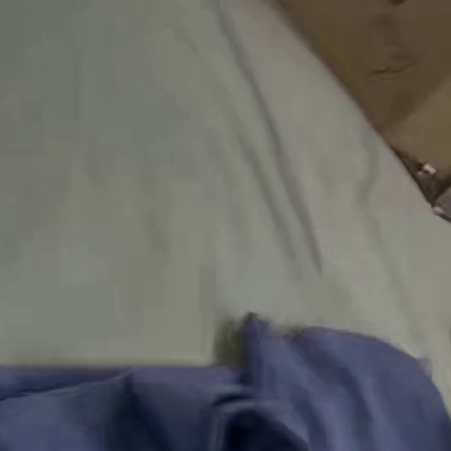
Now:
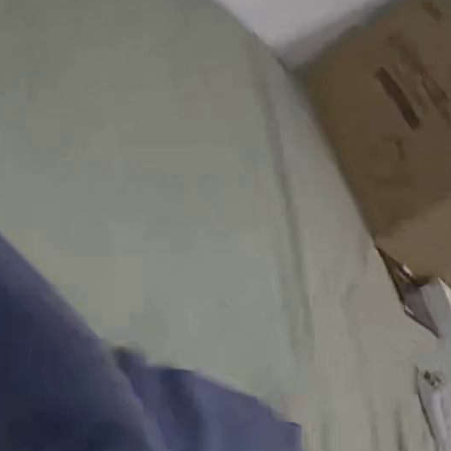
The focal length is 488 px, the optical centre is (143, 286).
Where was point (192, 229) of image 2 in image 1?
[110, 131]
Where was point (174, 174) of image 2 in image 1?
[78, 69]
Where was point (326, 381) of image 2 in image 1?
[355, 312]
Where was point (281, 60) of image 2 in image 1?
out of view
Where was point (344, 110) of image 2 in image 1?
[316, 6]
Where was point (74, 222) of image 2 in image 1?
out of view
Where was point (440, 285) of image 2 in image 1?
out of view
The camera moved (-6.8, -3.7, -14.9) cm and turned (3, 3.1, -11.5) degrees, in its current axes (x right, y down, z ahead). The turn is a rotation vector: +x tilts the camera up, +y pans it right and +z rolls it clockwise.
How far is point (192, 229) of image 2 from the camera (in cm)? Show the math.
In image 1: (110, 131)
Lens distortion: too large to triangulate
Depth by eye ≈ 47.0 cm
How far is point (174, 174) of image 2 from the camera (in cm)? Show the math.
In image 1: (78, 69)
Lens distortion: too large to triangulate
Depth by eye ≈ 49.6 cm
